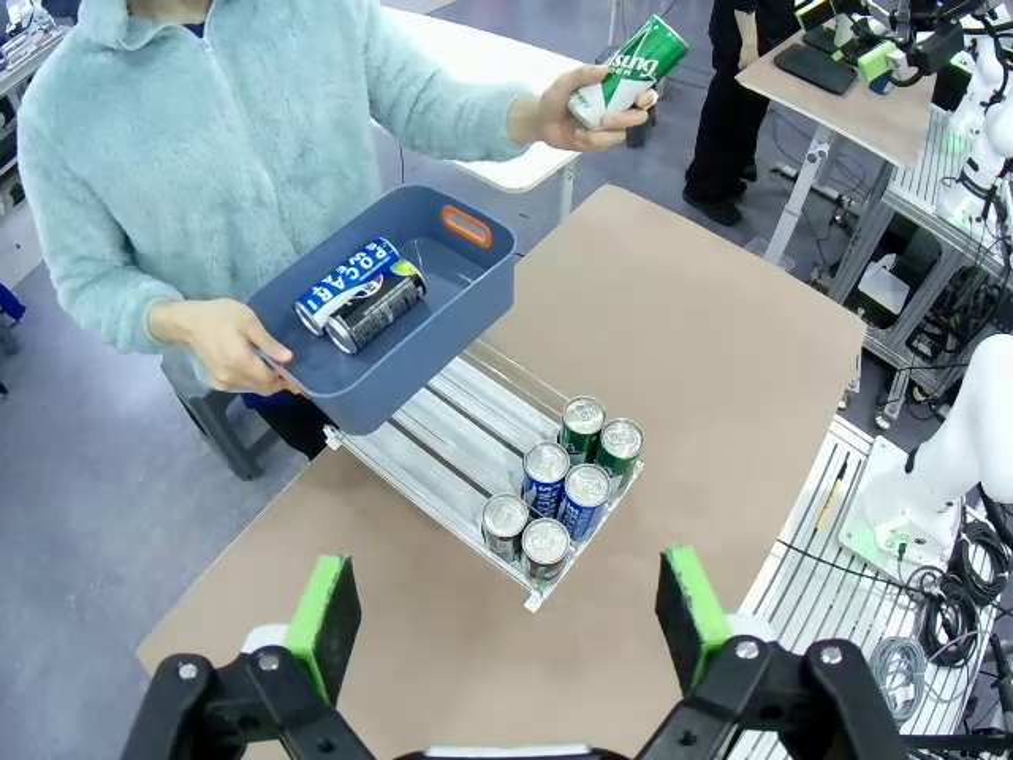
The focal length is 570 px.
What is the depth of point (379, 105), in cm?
73.2
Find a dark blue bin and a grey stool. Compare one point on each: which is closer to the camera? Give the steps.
Dark blue bin: pixel (462, 249), depth ~ 73.0 cm
Grey stool: pixel (206, 404), depth ~ 142.6 cm
Comparison: 73.0 < 142.6
Closer: dark blue bin
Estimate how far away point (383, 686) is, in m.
0.62
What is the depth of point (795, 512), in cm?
87.4
